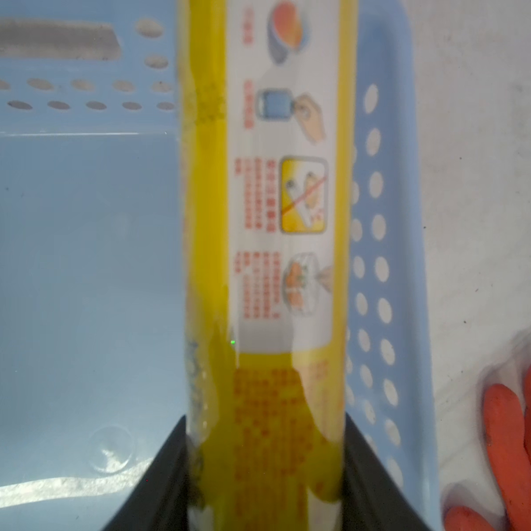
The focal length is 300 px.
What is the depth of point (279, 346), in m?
0.06
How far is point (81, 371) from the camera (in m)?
0.15
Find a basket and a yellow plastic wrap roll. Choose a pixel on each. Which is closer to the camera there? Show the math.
Basket: pixel (14, 391), depth: about 14.6 cm
Yellow plastic wrap roll: pixel (264, 56), depth: about 6.0 cm
Compare the depths: 6.0 < 14.6
Closer to the camera: yellow plastic wrap roll
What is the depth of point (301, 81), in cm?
6.2
